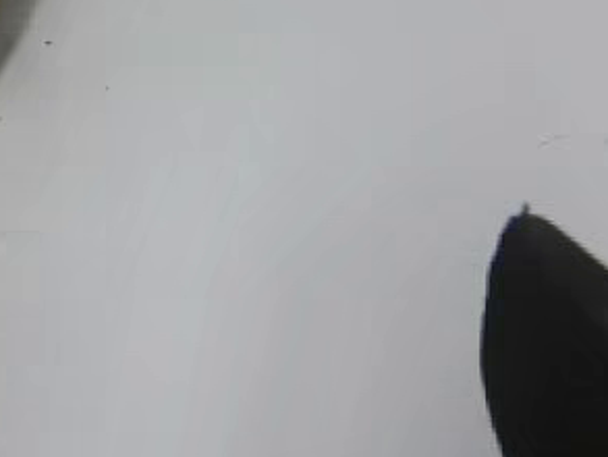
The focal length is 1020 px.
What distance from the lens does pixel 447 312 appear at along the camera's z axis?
36.7 centimetres

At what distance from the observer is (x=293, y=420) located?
348 mm

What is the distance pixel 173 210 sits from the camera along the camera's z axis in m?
0.38

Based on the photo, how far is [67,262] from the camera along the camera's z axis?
0.37 metres

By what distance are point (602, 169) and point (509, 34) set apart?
0.232 feet

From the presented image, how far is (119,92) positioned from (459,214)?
0.472ft

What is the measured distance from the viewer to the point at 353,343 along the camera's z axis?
0.36 m

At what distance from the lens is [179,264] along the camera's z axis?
0.37 meters

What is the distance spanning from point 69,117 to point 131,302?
0.281 ft

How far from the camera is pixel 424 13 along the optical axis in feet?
1.41

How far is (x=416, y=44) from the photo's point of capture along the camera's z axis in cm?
42.2

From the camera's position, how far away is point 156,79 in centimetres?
41.2

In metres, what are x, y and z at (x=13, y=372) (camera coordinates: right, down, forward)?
(-0.099, 0.049, 0.353)

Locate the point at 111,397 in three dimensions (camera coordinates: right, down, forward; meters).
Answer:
(-0.065, 0.056, 0.350)

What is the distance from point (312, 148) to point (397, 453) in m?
0.12

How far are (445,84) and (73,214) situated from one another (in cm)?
15.7

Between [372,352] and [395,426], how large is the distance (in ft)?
0.09

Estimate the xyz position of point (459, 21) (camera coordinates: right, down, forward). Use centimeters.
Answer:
(6.6, -8.7, 42.8)
